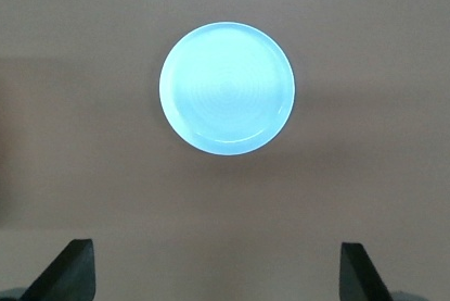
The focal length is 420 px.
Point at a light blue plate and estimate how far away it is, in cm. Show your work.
Pixel: (228, 78)
Edge pixels: (159, 88), (294, 88)
Apparent size = 294 - 159 = 135 px
Physical size ≈ 18.6 cm
Distance = focal length * physical size / apparent size = 420 * 18.6 / 135 = 57.9 cm
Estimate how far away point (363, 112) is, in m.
0.602
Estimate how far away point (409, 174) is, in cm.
62.0
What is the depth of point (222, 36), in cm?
57.6
